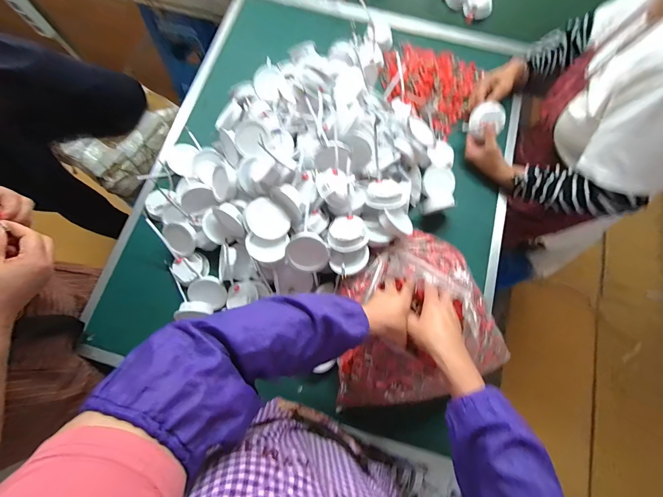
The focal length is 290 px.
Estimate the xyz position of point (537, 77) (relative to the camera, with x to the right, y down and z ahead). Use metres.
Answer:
(0.498, -0.412, 0.698)

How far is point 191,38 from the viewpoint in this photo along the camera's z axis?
130.3 centimetres

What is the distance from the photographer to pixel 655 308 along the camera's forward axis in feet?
4.656

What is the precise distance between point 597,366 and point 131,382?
1.807m

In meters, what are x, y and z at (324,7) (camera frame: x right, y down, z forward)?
(-0.020, -0.700, 0.841)

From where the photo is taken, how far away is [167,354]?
23.6 centimetres

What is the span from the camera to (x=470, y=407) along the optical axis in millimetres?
325

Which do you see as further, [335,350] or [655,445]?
[655,445]

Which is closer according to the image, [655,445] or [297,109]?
[297,109]

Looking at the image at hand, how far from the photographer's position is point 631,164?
49.0 cm

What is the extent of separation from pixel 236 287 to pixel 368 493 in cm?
38.8

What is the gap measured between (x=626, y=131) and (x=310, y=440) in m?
0.688

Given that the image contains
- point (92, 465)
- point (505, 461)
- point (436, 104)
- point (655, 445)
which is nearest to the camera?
point (92, 465)

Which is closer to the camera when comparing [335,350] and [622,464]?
[335,350]

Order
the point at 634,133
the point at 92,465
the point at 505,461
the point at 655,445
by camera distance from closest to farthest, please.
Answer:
the point at 92,465 < the point at 505,461 < the point at 634,133 < the point at 655,445

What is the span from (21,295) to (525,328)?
1786 mm

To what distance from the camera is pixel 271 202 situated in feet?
1.631

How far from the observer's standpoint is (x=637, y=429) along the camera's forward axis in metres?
1.333

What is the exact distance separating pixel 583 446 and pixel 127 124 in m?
2.196

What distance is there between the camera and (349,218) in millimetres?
510

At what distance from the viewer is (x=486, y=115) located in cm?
60.3

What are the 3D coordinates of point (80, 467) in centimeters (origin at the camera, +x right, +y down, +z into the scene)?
(-15.5, 13.5, 17.8)

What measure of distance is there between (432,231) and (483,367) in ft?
0.964
